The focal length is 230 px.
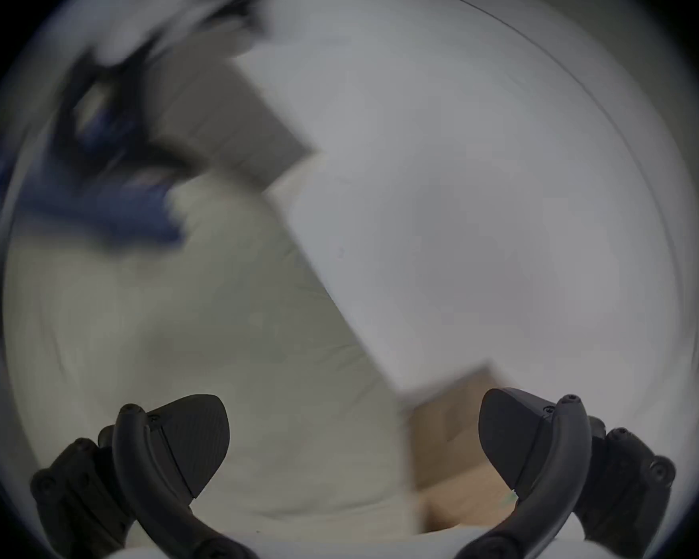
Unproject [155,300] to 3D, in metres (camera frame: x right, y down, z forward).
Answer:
(-0.363, 0.035, 0.323)

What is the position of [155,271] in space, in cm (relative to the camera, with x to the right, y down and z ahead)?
(-39.5, -2.1, 35.1)

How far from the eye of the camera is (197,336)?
1.208ft

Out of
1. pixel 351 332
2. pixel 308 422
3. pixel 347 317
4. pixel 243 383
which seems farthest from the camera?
pixel 347 317

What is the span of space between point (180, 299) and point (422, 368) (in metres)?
1.105

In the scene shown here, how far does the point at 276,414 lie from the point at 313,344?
32.2 cm

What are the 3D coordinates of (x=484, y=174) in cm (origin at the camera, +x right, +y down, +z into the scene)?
(70.3, -55.3, 97.3)

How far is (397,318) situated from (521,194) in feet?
3.099

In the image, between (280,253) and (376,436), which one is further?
(280,253)

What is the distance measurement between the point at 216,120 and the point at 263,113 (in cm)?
20.3

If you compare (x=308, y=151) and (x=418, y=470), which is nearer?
(x=418, y=470)

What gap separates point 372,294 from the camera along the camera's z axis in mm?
1146

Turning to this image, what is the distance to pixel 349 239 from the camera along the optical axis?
3.850 feet

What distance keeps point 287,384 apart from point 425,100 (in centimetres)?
157.1

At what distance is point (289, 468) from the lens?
12.31 inches

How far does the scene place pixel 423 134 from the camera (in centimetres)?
105.8

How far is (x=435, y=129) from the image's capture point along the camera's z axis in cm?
103.8

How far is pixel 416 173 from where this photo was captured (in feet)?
3.527

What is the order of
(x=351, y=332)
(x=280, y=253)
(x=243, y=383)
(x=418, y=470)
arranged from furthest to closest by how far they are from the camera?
1. (x=351, y=332)
2. (x=280, y=253)
3. (x=418, y=470)
4. (x=243, y=383)

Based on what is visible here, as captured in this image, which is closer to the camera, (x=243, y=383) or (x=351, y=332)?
(x=243, y=383)

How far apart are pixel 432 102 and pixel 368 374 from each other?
153.0 centimetres

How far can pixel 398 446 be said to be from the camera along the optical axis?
0.633 m

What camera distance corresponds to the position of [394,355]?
1.124 metres
